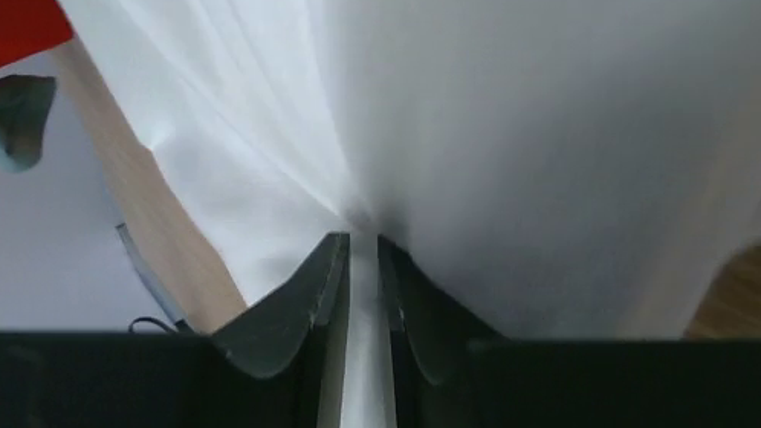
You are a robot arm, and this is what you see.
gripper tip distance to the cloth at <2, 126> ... 15 inches
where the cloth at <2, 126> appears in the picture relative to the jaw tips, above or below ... above
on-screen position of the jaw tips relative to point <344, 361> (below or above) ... above
